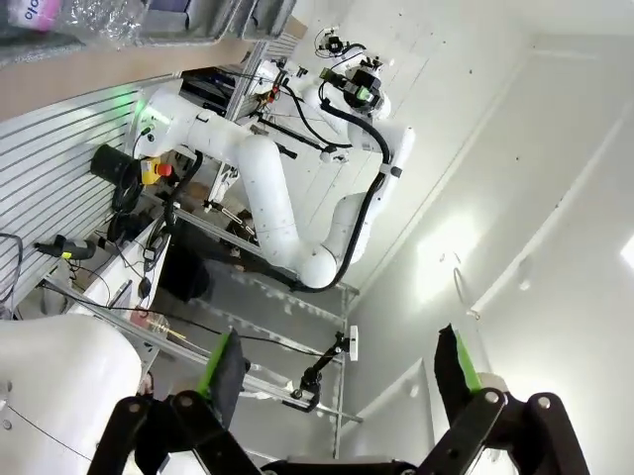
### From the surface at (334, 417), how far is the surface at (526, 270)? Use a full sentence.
In the real scene, the surface at (334, 417) and the surface at (526, 270) are separated by 2.06 m, point to point.

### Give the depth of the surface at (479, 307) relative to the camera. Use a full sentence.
In camera coordinates, the surface at (479, 307) has a depth of 2.23 m.

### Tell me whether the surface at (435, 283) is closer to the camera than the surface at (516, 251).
No

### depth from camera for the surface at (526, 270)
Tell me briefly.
The scene depth at the surface at (526, 270) is 1.96 m.

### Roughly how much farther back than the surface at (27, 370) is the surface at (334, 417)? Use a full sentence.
Subtracting the depth of the surface at (27, 370) from that of the surface at (334, 417) gives 2.75 m.

